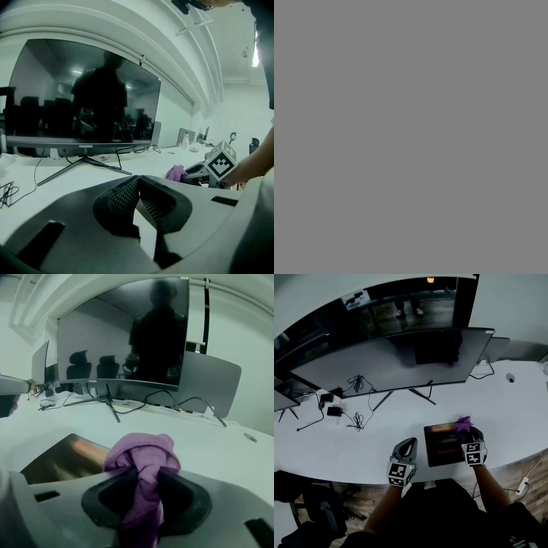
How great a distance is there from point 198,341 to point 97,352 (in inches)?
23.90

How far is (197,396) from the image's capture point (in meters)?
0.324

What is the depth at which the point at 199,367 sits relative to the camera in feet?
0.944

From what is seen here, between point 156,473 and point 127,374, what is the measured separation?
0.262 meters

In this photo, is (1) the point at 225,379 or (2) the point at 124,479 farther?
(1) the point at 225,379

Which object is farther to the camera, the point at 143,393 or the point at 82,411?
the point at 143,393

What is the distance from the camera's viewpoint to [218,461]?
129 mm

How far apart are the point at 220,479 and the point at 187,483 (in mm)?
125

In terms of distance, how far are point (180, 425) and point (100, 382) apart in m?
0.312

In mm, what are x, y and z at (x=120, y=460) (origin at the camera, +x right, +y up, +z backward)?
(-20, -59, -101)

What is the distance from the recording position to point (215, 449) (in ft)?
0.532

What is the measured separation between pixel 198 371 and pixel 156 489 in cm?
38.5

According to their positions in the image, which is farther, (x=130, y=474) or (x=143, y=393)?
(x=143, y=393)

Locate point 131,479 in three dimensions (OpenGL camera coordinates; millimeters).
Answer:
(-7, -74, -85)

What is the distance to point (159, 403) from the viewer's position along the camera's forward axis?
408mm

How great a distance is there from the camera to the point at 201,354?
270mm

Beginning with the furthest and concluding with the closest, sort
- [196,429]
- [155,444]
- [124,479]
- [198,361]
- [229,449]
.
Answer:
[198,361]
[196,429]
[229,449]
[155,444]
[124,479]

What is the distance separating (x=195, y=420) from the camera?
1.004 feet

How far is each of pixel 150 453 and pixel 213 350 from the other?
0.735 metres

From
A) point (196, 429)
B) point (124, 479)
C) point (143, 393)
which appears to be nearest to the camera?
point (124, 479)

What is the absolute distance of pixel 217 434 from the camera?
0.729 ft

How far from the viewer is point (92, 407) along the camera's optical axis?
0.381 meters

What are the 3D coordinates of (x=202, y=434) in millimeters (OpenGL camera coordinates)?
(191, -65, -224)
